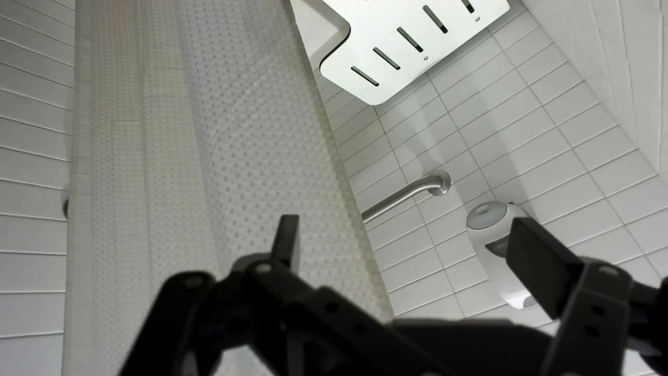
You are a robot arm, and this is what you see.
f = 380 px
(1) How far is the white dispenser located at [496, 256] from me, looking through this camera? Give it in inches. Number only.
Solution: 38.7
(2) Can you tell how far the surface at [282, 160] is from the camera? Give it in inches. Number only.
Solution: 12.2
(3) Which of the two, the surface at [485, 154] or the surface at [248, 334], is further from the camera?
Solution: surface at [485, 154]
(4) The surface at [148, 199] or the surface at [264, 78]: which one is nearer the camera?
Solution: surface at [264, 78]
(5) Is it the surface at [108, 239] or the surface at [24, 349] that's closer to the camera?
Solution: surface at [108, 239]
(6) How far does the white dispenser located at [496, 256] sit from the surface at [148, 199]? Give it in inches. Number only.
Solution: 33.5
